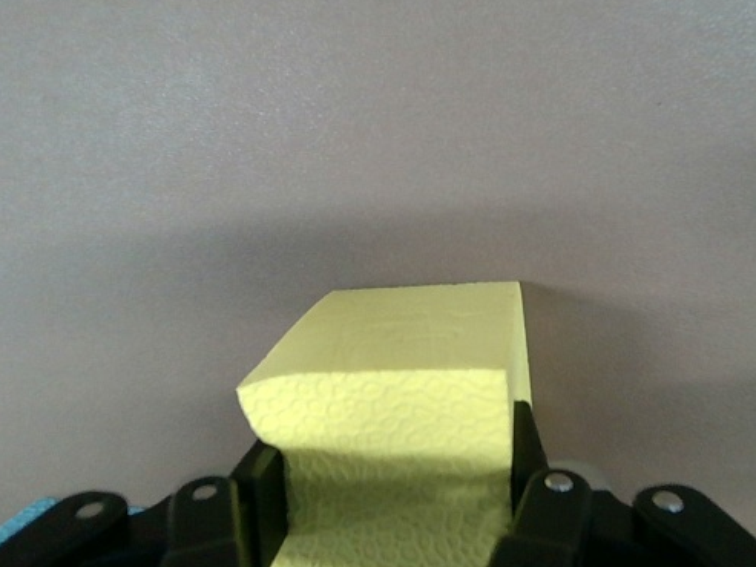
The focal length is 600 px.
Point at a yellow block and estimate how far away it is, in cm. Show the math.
Position in the image: (384, 397)
Endpoints: (267, 441), (512, 428)
Size in pixels = sqrt((512 - 267)^2 + (441 - 428)^2) = 245 px
Physical size ≈ 5.1 cm
Distance from the camera = focal length * physical size / size in pixels = 600 * 5.1 / 245 = 12.5 cm
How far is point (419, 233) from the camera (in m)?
0.18
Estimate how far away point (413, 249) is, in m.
0.18
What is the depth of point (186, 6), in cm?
18.6
